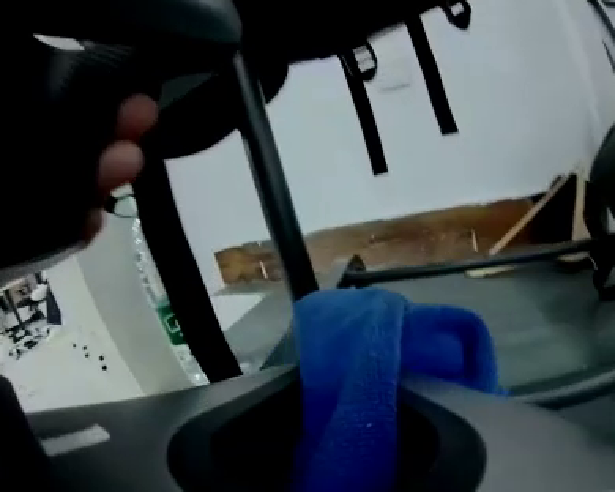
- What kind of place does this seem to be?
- It looks like an indoor room with pale walls.
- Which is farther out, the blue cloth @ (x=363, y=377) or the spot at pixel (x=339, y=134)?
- The spot at pixel (x=339, y=134)
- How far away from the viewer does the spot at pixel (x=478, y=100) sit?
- 17.9 inches
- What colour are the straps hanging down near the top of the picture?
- Black.
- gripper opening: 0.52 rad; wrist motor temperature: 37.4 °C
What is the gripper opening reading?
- 0.52 rad
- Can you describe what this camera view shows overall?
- A blue cloth is draped over the edge of a dark recess in a grey and black piece of equipment, with a plastic bottle standing behind it to the left. Black straps hang down from above, and some fingers are visible at the left. In the background there is a pale wall with a strip of brown, wood-like material along its lower part.
